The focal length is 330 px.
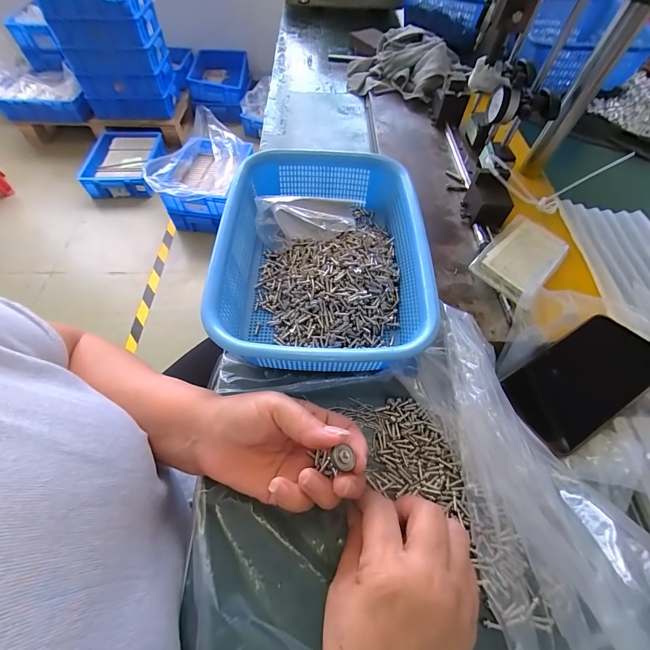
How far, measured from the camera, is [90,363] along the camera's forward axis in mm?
311

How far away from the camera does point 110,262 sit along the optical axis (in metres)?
1.471

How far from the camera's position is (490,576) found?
0.800 ft

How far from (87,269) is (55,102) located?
1210 mm

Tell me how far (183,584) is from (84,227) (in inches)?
74.05

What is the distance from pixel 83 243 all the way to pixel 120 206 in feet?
0.949

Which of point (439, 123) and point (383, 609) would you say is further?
point (439, 123)

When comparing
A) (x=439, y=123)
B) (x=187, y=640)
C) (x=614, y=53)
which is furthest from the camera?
(x=439, y=123)

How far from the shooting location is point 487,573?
0.245m

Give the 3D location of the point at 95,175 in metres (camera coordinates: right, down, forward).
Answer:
(-1.145, -0.746, 1.628)

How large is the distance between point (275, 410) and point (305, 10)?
3.675 ft

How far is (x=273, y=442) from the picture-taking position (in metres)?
0.258

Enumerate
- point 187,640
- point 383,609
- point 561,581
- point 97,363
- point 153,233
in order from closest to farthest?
point 383,609 < point 187,640 < point 561,581 < point 97,363 < point 153,233

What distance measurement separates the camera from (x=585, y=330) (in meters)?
0.349

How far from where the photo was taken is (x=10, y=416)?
17.3cm

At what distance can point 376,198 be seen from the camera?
1.453ft

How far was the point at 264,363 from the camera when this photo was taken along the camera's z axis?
1.065ft

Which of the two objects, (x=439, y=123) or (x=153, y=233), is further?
(x=153, y=233)

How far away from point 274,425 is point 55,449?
0.128 metres

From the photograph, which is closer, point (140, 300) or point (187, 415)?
point (187, 415)

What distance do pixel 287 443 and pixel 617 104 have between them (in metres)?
0.852

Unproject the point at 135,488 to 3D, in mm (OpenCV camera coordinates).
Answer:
(-123, 106, 212)

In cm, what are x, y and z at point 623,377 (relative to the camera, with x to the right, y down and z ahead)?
(29.9, 5.2, 32.7)
